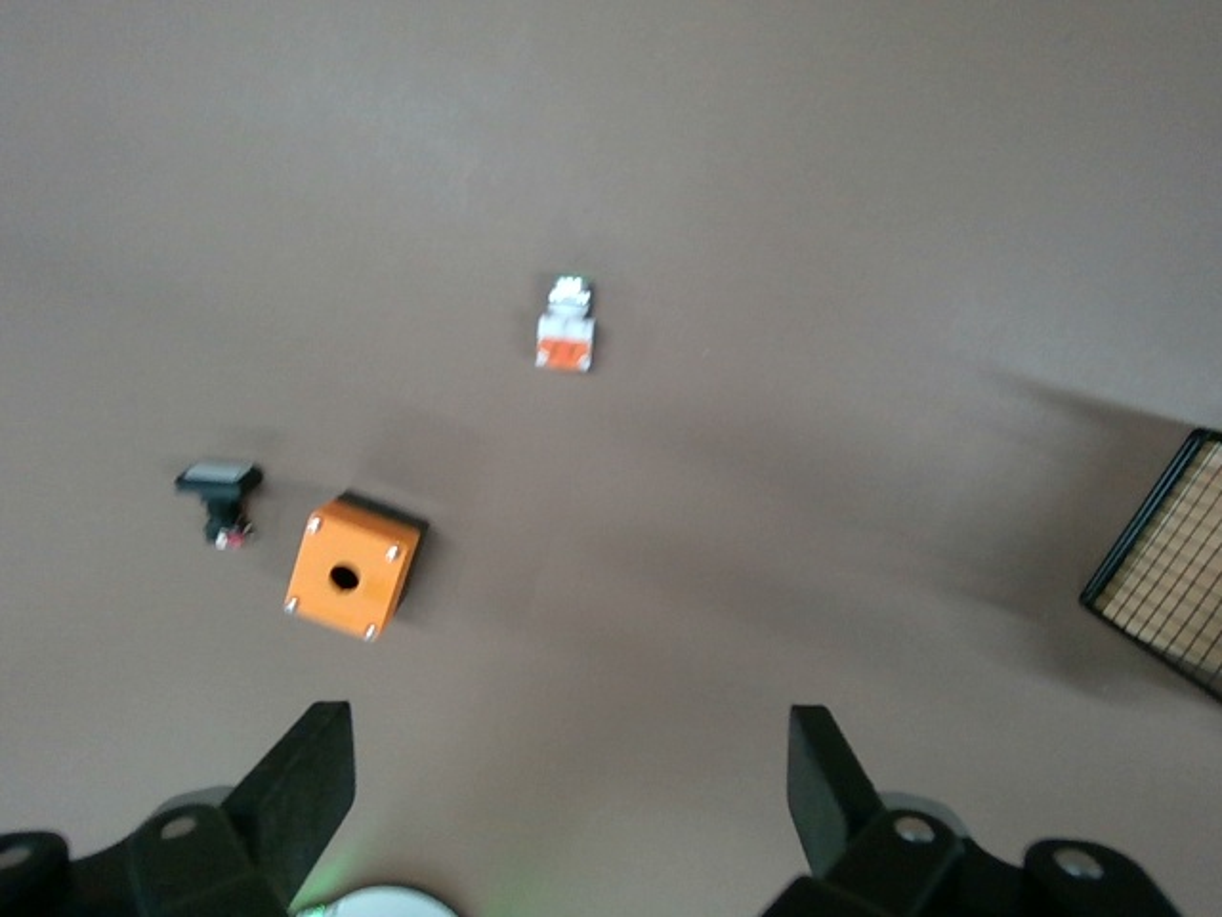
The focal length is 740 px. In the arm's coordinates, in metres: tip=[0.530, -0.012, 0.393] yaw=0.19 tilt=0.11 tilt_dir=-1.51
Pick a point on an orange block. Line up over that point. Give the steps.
Orange block: at (358, 543)
Going straight down, the gripper lands at: (611, 442)
Error right in the image ~ -0.176 m
Error up in the image ~ -0.057 m
Image right, in the arm's axes = (cos(yaw), sin(yaw)) = (cos(0.19), sin(0.19)) = (0.982, 0.189)
Image up, in the arm's axes = (-sin(yaw), cos(yaw)) = (-0.189, 0.982)
Move = error right * image right + error up * image up = -0.176 * (0.982, 0.189) + (-0.057) * (-0.189, 0.982) = (-0.162, -0.089) m
New position = tip + move = (0.530, -0.012) + (-0.162, -0.089) = (0.368, -0.101) m
Length of the move = sqrt((-0.162)**2 + (-0.089)**2) = 0.185 m
Lined up already (within 0.02 m)? 0.185 >= 0.02, so no
